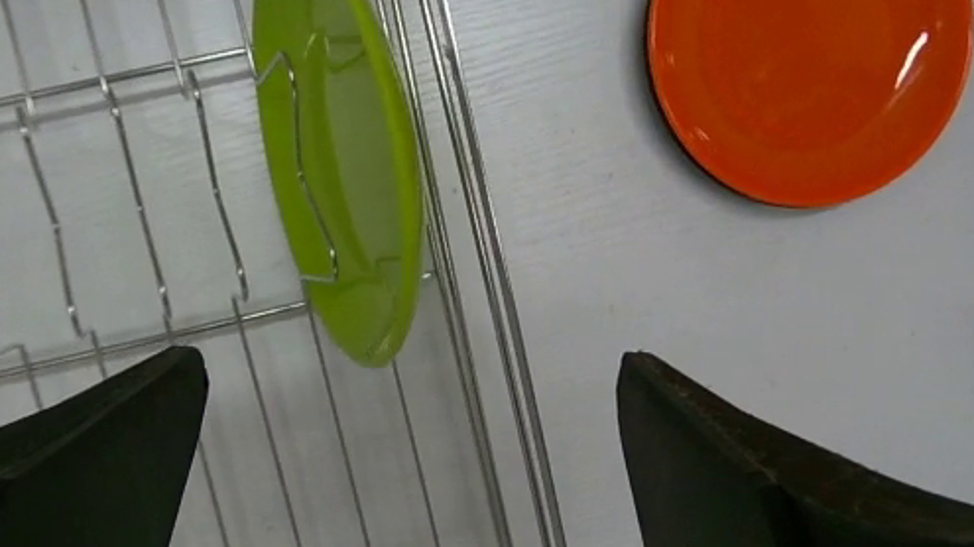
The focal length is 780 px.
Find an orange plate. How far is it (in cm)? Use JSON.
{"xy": [809, 28], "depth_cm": 35.6}
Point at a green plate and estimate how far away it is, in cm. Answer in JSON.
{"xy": [351, 117], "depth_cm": 22.8}
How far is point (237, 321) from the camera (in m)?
0.352
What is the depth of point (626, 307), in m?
0.367
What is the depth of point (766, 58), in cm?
35.6
